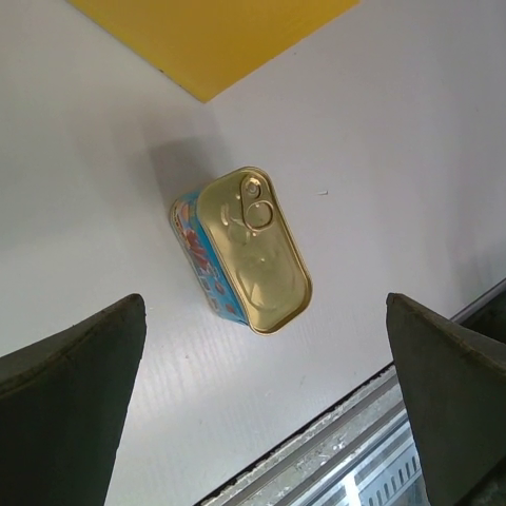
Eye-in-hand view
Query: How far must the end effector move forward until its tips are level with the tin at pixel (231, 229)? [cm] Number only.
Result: 8.5
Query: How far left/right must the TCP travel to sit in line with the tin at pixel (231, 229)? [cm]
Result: 2.1 left
